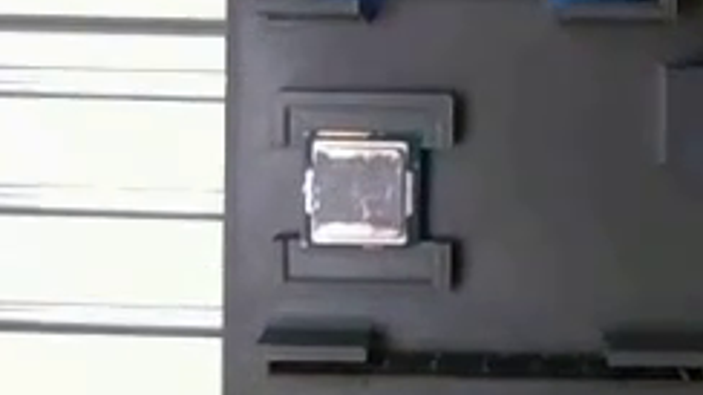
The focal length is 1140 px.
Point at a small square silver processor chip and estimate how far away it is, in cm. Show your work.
Pixel: (361, 177)
Opposite edges: (358, 136), (358, 246)
Span in pixels = 246 - 136 = 110 px
True span ~ 3.4 cm
Distance = focal length * true span / span in pixels = 1140 * 3.4 / 110 = 35.2 cm
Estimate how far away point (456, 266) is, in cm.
37.0
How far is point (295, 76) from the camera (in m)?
0.369
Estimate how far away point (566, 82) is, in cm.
36.9
